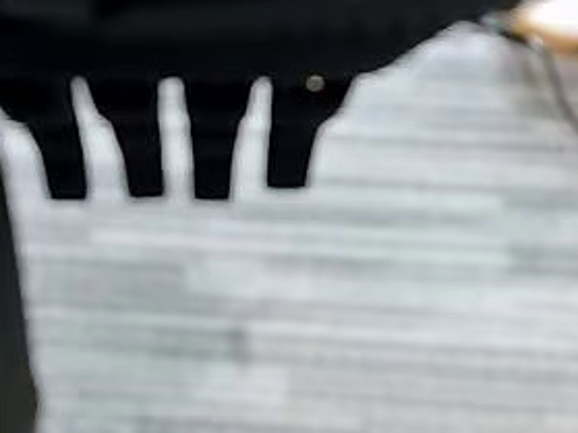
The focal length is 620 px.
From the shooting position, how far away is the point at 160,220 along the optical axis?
663 millimetres

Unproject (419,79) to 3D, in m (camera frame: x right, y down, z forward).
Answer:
(0.152, -0.163, 0.765)

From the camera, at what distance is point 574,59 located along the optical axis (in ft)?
2.60

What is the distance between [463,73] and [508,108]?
67 mm

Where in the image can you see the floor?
[440,373]

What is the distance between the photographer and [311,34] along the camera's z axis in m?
0.06

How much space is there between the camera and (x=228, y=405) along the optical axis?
0.59 meters

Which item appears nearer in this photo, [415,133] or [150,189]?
[150,189]

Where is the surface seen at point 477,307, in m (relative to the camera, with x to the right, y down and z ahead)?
(0.186, 0.091, 0.657)

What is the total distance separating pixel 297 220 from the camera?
679 mm

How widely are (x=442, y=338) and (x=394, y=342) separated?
4.7 cm

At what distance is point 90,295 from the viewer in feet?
2.04

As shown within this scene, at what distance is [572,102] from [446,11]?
777 millimetres

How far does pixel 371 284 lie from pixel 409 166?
0.486 feet

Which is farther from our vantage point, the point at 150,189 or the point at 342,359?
the point at 342,359

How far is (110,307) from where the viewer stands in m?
0.62

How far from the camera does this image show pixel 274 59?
6.3cm

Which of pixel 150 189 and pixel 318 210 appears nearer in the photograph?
pixel 150 189
